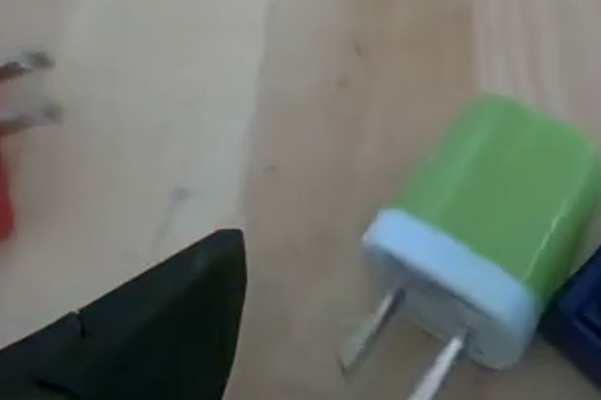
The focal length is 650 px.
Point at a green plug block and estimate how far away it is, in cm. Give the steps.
Pixel: (475, 238)
Edges: (383, 209), (547, 299)
Size in the image = √((547 - 383)² + (299 - 209)²) = 187 px
Physical size ≈ 2.8 cm
Distance = focal length · physical size / size in the image = 650 · 2.8 / 187 = 9.7 cm
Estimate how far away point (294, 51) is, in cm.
14.7
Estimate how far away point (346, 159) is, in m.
0.134
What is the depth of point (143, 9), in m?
0.153
